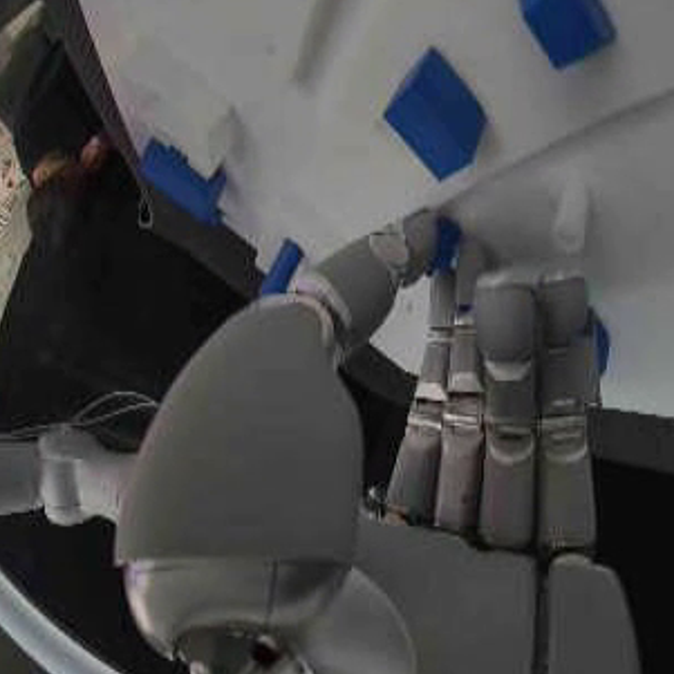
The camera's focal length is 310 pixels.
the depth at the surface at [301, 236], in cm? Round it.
19 cm or so.
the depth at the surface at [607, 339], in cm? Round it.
10 cm or so.
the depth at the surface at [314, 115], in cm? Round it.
11 cm or so.
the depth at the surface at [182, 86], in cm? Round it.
12 cm or so.
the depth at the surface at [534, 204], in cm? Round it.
8 cm or so.
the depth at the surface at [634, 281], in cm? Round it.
7 cm or so.
